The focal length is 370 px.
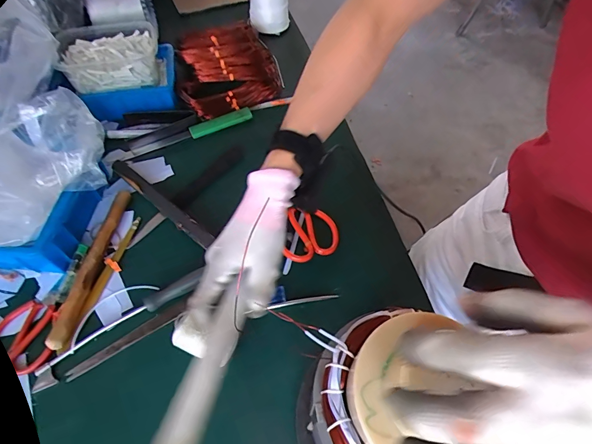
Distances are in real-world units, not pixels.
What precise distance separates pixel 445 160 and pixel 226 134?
1235 mm

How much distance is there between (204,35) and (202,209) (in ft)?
1.35

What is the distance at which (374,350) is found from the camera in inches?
10.69

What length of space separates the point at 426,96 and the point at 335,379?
5.752 feet

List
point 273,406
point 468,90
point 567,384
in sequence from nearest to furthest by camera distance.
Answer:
point 567,384
point 273,406
point 468,90

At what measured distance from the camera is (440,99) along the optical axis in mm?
1751

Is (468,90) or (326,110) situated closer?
(326,110)

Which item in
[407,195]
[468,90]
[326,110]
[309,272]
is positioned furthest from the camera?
[468,90]

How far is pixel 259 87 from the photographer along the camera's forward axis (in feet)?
2.30

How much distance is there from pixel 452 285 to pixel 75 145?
22.55 inches

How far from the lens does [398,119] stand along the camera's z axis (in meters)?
1.66

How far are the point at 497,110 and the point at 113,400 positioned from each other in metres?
1.84

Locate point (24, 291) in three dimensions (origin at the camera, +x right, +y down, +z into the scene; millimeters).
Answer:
(-374, 96, 505)

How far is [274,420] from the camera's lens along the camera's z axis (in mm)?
436

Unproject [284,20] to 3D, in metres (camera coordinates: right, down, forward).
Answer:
(-0.027, -0.473, 0.864)

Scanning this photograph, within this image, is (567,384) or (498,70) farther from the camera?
(498,70)

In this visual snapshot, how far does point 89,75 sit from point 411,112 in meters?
1.46

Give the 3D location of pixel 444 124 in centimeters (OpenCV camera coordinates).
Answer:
(69.1, -45.3, 170.3)

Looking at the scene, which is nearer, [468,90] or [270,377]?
[270,377]

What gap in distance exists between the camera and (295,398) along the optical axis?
0.44 metres

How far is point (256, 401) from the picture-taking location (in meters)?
0.44

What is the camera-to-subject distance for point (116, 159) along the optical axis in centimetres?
62.4

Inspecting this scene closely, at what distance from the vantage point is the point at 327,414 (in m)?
0.29
